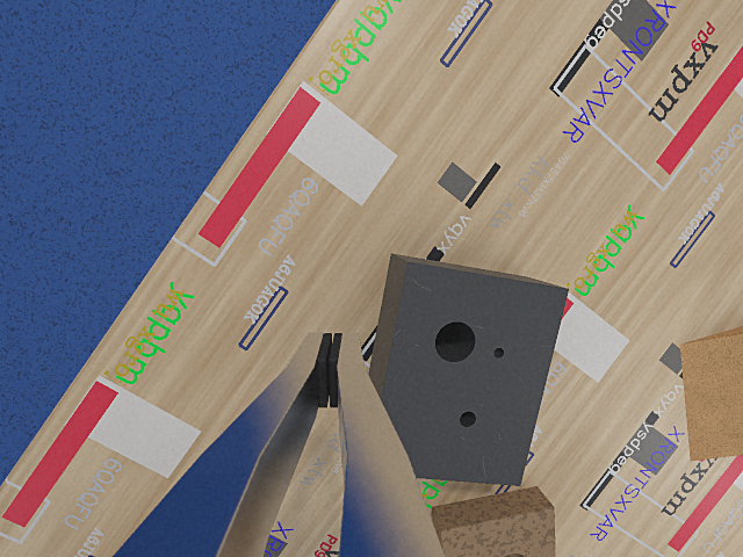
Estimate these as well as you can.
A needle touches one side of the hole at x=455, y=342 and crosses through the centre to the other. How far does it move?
Approx. 0.8 in.
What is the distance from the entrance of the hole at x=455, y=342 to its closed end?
Approx. 1.5 in.
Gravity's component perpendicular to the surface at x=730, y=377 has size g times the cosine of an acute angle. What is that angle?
Approx. 14 degrees.
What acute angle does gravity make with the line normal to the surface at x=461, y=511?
Approx. 90 degrees.
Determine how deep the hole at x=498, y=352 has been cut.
Approx. 0.2 in.
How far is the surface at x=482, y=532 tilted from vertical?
Approx. 90 degrees.
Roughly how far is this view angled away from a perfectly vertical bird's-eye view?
Approx. 12 degrees.
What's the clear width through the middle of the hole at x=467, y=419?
Approx. 0.3 in.
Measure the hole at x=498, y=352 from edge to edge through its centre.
Approx. 0.2 in.
